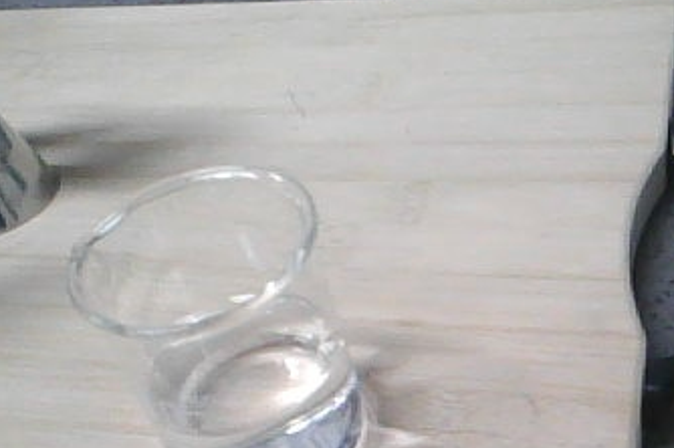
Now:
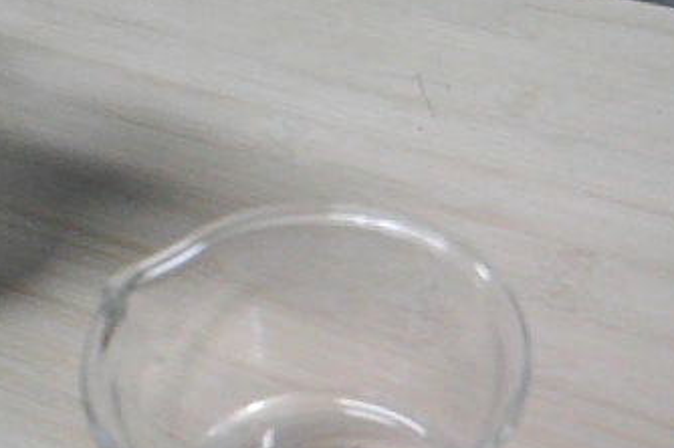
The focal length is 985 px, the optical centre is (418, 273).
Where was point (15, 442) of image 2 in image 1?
[50, 394]
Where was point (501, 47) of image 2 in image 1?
[349, 54]
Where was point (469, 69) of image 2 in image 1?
[326, 76]
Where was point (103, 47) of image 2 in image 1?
[51, 130]
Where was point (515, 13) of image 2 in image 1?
[357, 26]
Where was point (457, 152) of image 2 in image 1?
[324, 137]
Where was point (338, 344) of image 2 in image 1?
[227, 255]
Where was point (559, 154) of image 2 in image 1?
[398, 120]
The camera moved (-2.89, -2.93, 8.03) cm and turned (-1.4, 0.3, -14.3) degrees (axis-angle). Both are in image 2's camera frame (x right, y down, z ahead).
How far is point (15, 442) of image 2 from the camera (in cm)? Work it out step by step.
In image 1: (50, 394)
Lens distortion: small
With the camera's turn undone = (50, 394) rotated by (1.4, -0.3, 14.3) degrees = (29, 275)
Parallax in y = 275 − 442 = -167 px
Pixels from centre = 275 − 273 = 2 px
Depth = (focal length × move down − pixels from centre × move ahead) / parallax = (985 × (-2.93) − 2 × 8.03) / (-167) = (-2886.05 − 16.06) / (-167) = -2902.11 / (-167) = 17.4 cm
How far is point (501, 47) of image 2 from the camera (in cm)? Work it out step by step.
In image 1: (349, 54)
Lens distortion: small
With the camera's turn undone = (349, 54) rotated by (1.4, -0.3, 14.3) degrees = (403, 18)
Parallax in x = 403 − 501 = -98 px
Pixels from centre = 403 − 418 = -15 px
Depth = (focal length × move right − pixels from centre × move ahead) / parallax = (985 × (-2.89) − (-15) × 8.03) / (-98) = (-2846.65 − (-120.45)) / (-98) = -2726.2 / (-98) = 27.8 cm
